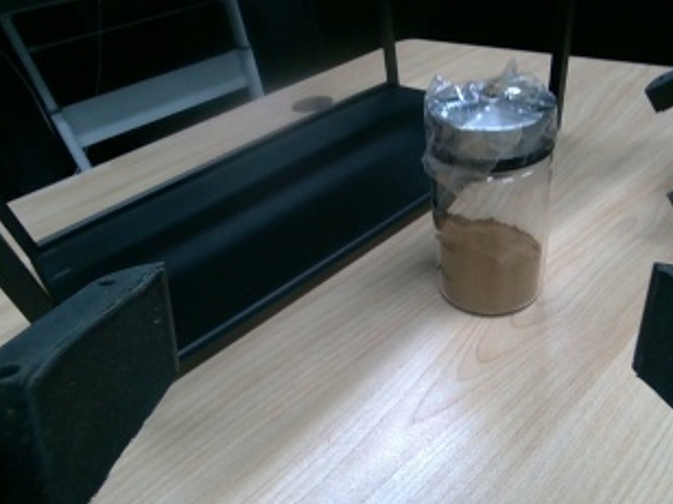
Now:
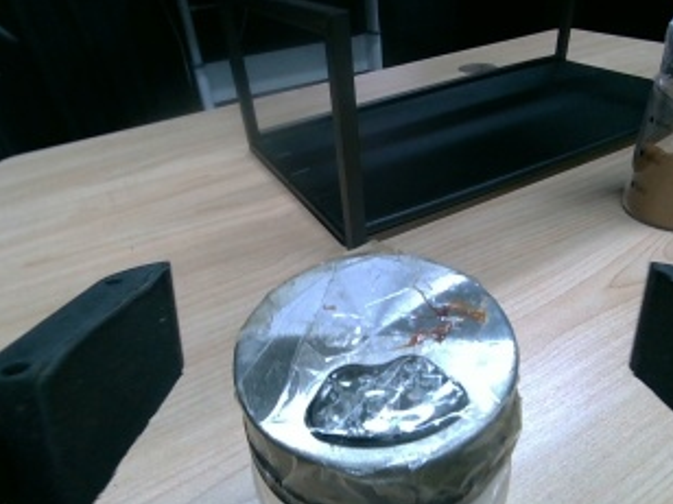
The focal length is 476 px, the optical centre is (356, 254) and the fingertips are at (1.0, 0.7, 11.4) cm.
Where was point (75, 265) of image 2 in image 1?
out of view
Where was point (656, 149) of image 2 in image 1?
[454, 223]
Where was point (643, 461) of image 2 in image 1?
out of view
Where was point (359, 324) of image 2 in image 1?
out of view
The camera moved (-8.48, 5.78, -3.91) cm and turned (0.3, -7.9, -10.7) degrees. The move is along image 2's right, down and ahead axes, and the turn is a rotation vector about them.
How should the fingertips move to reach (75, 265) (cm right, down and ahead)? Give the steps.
Match in image 1: out of view, so can't triangulate
Estimated depth ≈ 27.2 cm
Right of the camera = (x − centre x) × depth / focal length = (75 − 356) × 27.2 / 476 = -16.1 cm
Down from the camera = (y − centre y) × depth / focal length = (265 − 254) × 27.2 / 476 = 0.6 cm
Offset = (right, down, depth) − fingertips = (-16.1, 0.6, 27.2) − (1.0, 0.7, 11.4) = (-17.1, -0.1, 15.8) cm
Between the fingers? no
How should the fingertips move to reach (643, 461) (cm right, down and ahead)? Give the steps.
Match in image 1: out of view, so can't triangulate
Estimated depth ≈ 15.5 cm
Right of the camera ≈ 9.5 cm
Down from the camera ≈ 6.8 cm
Offset = (right, down, depth) − fingertips = (9.5, 6.8, 15.5) − (1.0, 0.7, 11.4) = (8.5, 6.1, 4.1) cm
Between the fingers? no
